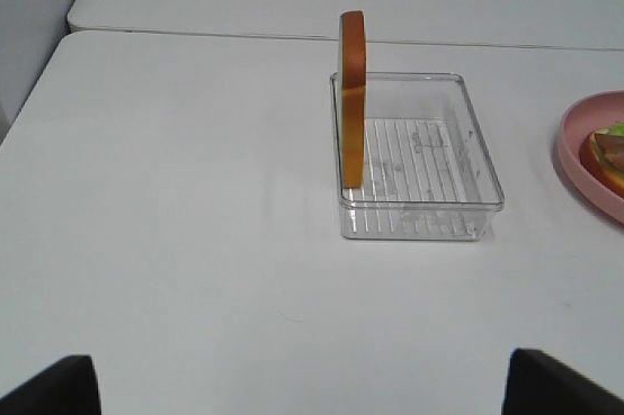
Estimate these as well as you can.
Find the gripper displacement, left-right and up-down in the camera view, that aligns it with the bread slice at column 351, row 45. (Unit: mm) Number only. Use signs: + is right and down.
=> 46, -64
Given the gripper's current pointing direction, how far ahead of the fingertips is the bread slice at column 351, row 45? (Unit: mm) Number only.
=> 373
